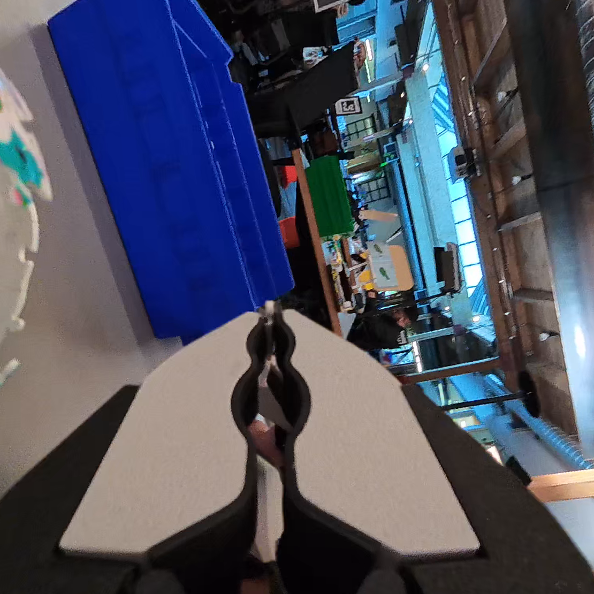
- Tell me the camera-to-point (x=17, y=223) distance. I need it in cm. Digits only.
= 9.5
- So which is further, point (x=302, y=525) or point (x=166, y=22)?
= point (x=166, y=22)
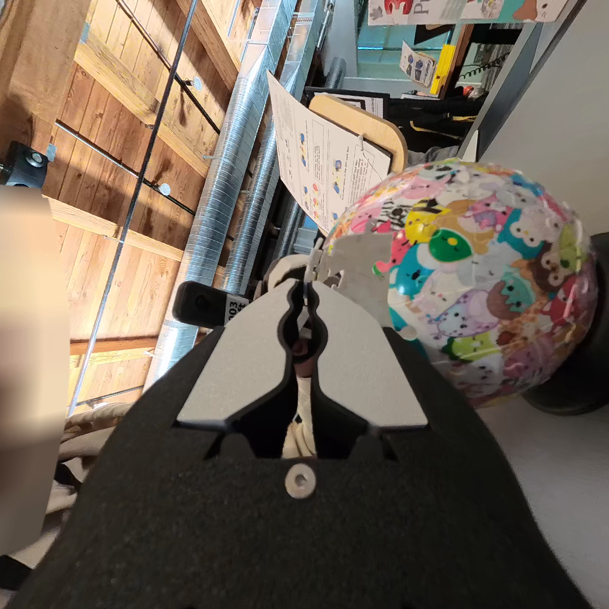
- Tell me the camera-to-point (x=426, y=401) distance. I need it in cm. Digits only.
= 6.8
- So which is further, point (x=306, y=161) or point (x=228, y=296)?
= point (x=306, y=161)
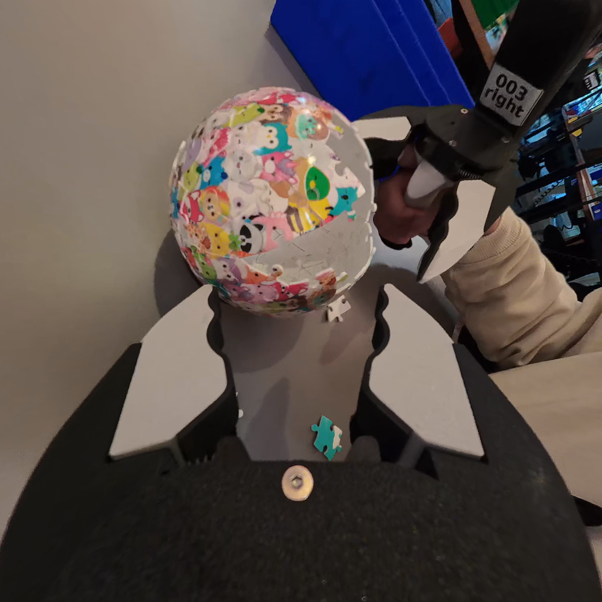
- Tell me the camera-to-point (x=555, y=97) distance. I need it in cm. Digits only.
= 224.4
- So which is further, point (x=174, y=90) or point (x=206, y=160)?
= point (x=174, y=90)
